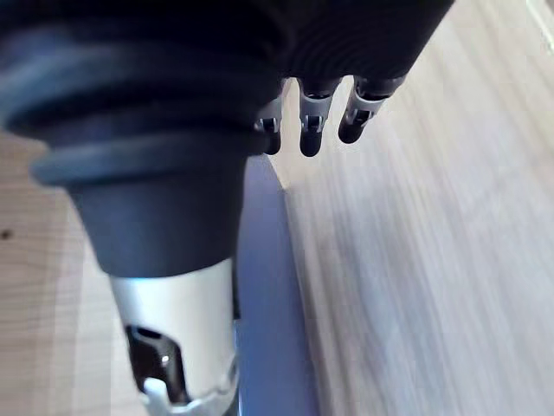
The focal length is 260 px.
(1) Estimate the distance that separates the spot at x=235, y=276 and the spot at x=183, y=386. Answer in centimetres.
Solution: 3.8 cm
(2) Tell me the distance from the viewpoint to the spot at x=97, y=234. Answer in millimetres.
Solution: 60 mm
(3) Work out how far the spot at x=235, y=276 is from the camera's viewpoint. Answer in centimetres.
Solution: 9.8 cm
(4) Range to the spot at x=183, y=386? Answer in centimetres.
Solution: 7.1 cm
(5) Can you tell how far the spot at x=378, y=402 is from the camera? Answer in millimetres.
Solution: 203 mm
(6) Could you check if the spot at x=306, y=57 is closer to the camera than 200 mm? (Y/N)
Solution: Y
